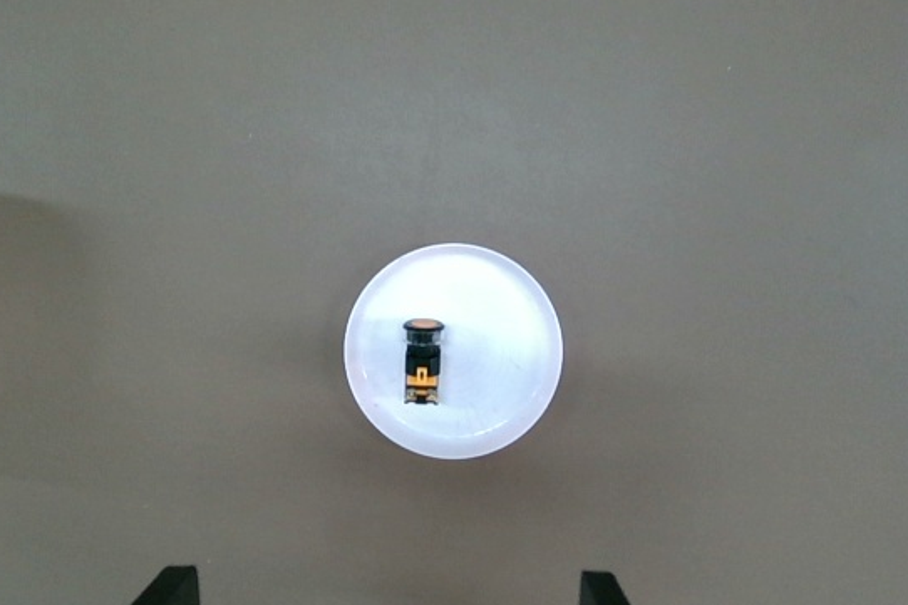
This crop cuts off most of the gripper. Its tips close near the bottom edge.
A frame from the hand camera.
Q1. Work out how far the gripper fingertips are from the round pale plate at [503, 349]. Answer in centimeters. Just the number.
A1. 41.3

